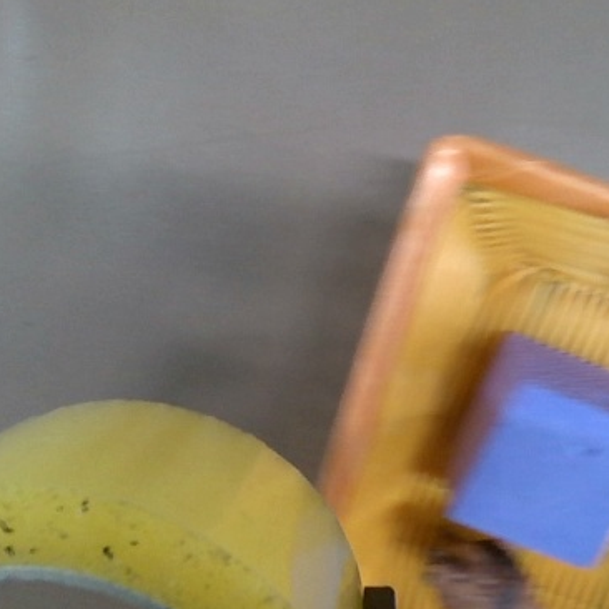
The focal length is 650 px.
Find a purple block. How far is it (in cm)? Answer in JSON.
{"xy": [564, 445], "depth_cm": 22.7}
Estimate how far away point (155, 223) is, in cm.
30.5
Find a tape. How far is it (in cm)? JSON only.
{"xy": [153, 506], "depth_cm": 10.0}
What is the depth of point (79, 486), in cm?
9.9
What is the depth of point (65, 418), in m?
0.128
